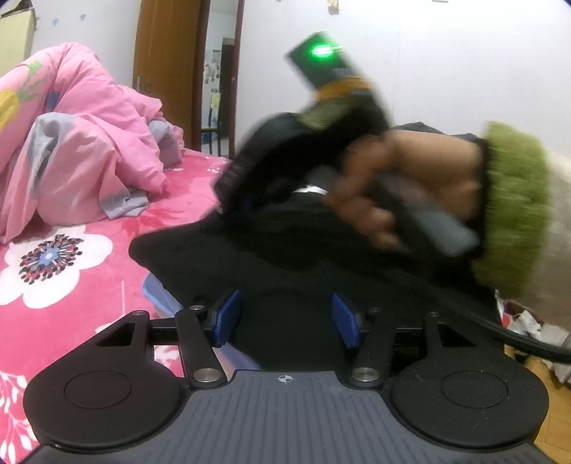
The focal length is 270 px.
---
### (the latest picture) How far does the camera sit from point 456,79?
Roughly 83.1 centimetres.

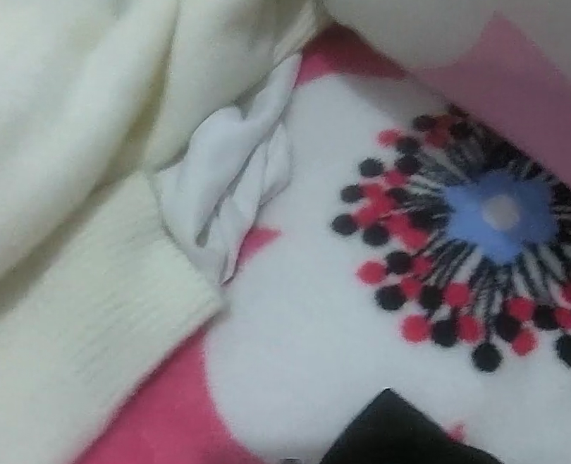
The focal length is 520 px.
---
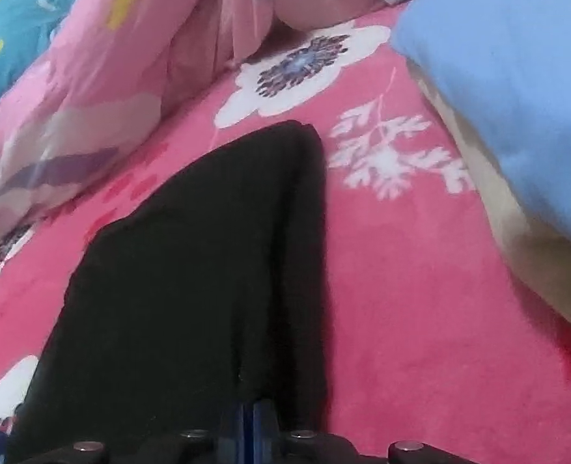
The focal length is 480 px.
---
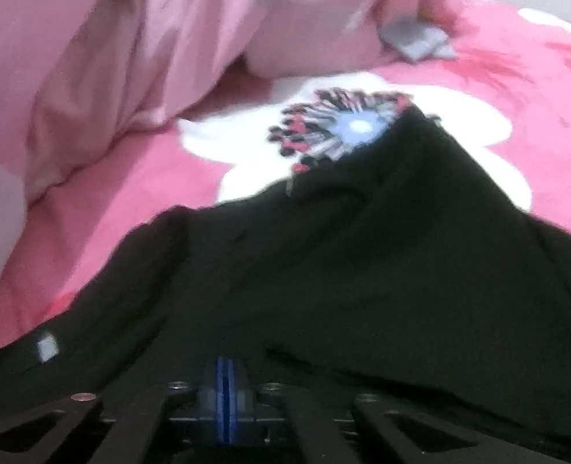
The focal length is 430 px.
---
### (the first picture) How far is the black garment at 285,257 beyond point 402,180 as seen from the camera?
I'd say 2.6 centimetres.

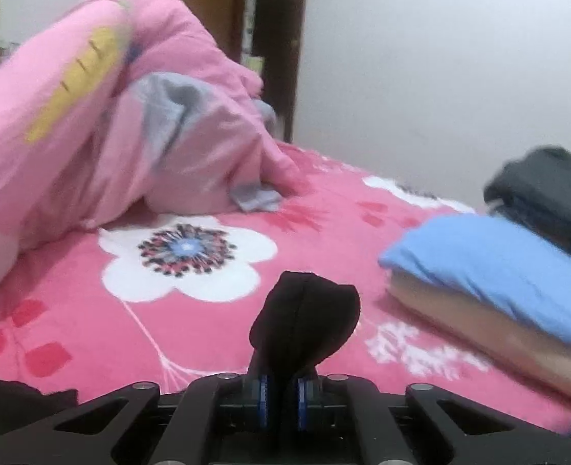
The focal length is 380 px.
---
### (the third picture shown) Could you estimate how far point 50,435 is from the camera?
I'd say 24.2 centimetres.

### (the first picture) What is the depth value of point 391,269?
About 18.3 centimetres from the camera.

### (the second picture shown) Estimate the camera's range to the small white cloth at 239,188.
I'd estimate 21.2 centimetres.

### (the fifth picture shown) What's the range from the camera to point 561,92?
107.2 centimetres.

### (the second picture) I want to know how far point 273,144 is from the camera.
Somewhere near 22.9 centimetres.

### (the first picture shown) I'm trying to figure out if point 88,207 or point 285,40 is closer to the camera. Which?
The closer one is point 88,207.

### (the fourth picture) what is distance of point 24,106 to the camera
Depth: 19.6 centimetres.

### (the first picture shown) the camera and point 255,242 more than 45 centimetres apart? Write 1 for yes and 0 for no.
0

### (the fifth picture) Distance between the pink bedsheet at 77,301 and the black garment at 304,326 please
approx 36.7 centimetres

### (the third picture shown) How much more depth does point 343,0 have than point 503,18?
42.2 centimetres behind.

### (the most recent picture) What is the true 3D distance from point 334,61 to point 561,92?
Straight line: 114.0 centimetres.

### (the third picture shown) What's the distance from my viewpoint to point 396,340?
19.5 centimetres or so.

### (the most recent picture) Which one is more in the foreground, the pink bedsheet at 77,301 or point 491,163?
Looks like the pink bedsheet at 77,301.

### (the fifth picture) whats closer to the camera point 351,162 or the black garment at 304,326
The black garment at 304,326, it seems.

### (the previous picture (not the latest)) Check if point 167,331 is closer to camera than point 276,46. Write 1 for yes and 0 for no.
1

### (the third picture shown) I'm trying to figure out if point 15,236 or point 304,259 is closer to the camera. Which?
Point 304,259, I think.

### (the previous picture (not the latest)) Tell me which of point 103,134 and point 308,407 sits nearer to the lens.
Point 308,407 is closest.

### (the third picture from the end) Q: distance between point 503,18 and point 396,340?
About 14.5 centimetres apart.

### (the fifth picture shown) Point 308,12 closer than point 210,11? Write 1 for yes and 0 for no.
1

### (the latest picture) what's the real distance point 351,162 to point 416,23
The distance is about 77.6 centimetres.

